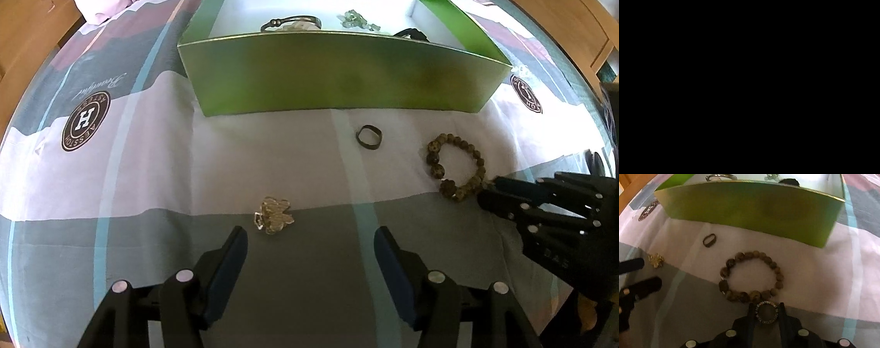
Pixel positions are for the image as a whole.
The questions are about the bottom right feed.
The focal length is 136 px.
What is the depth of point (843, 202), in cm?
8.8
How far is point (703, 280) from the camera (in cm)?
14.3
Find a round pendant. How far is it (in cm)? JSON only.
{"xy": [766, 312], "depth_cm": 12.5}
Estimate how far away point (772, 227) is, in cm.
14.9
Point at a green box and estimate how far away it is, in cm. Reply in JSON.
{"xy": [747, 206], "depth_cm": 13.1}
